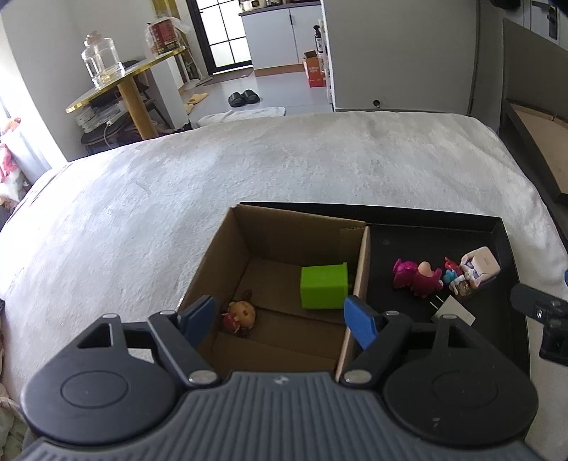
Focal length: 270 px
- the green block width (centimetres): 4.7
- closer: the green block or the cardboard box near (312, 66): green block
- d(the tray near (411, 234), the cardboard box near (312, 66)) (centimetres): 193.3
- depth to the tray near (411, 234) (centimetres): 33.7
